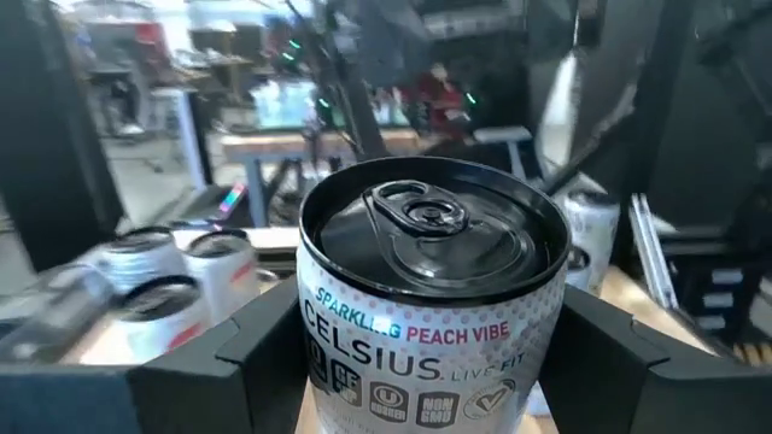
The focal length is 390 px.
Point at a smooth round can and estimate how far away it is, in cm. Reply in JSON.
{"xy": [142, 254], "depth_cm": 32.8}
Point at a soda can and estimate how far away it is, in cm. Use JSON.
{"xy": [221, 261], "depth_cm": 32.3}
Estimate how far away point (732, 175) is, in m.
0.582
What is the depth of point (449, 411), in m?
0.072
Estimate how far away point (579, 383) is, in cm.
7.6
